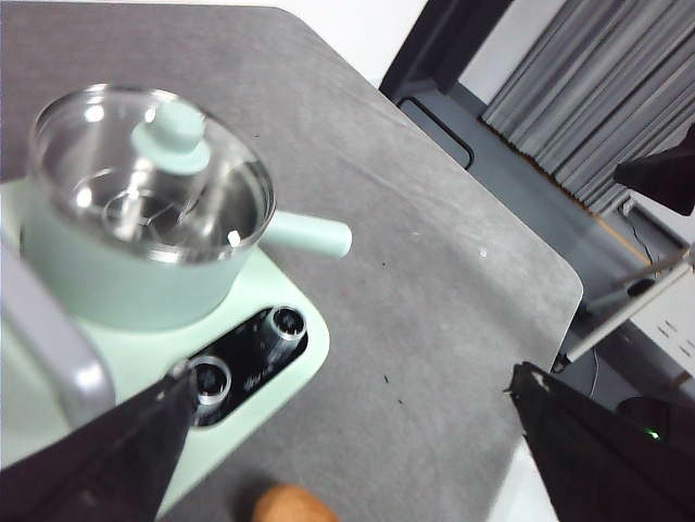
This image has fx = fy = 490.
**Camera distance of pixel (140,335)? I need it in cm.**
Approximately 35.3 centimetres.

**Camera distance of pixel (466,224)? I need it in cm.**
Approximately 80.6 centimetres.

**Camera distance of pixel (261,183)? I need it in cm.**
Approximately 38.7 centimetres.

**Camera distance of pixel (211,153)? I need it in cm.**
Approximately 39.9 centimetres.

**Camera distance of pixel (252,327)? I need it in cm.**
Approximately 39.9 centimetres.

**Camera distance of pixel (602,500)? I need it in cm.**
Approximately 8.5 centimetres.

